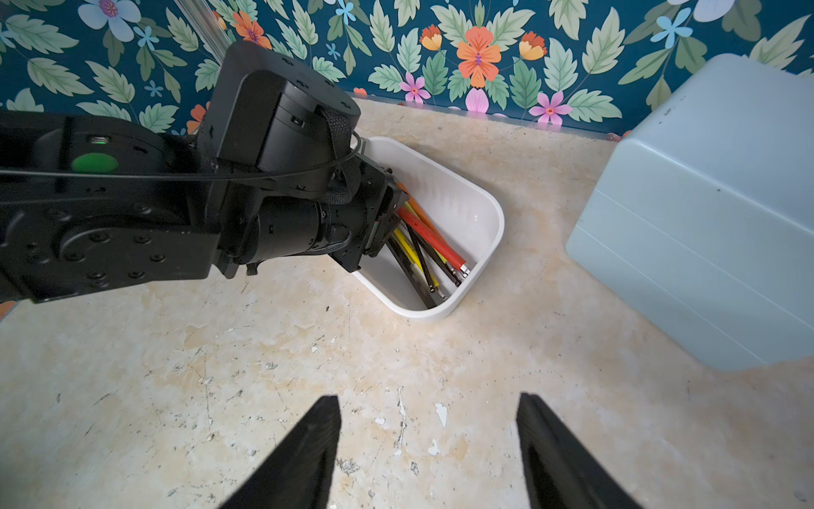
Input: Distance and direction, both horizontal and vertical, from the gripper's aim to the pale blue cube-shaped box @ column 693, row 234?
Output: Right by 200 mm, then up by 5 mm.
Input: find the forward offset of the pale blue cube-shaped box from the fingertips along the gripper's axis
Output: 128 mm.
